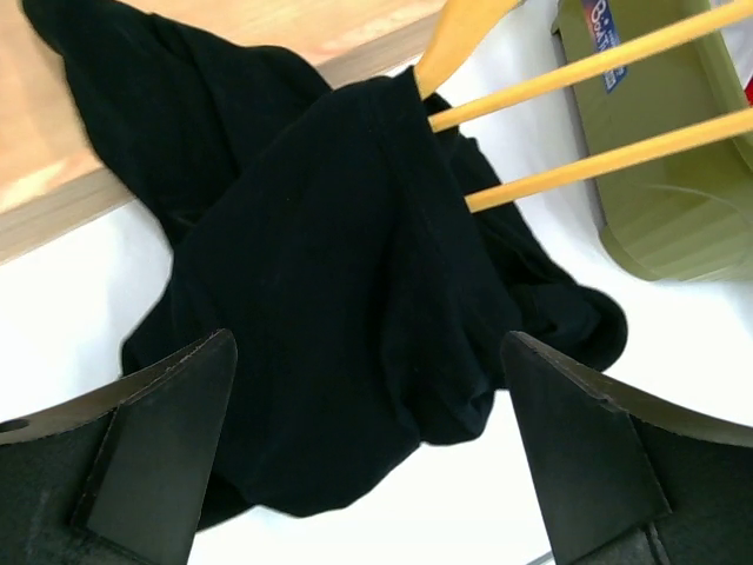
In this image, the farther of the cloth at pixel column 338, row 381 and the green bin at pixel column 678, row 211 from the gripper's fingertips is the green bin.
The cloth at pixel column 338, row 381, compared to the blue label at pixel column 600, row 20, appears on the left side in the image.
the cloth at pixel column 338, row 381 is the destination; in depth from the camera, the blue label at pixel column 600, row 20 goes closer
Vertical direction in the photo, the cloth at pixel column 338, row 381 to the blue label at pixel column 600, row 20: up.
